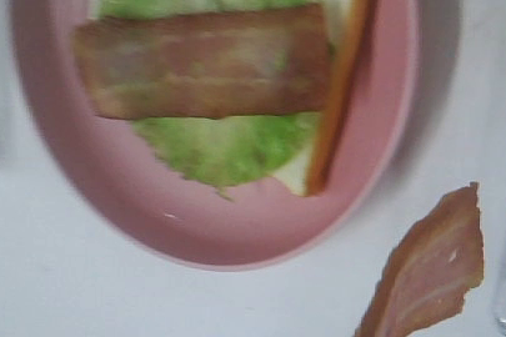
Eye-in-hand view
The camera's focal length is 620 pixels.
width of the bacon strip near 215,65 (mm)	43
depth reading for the bacon strip near 215,65 (mm)	273
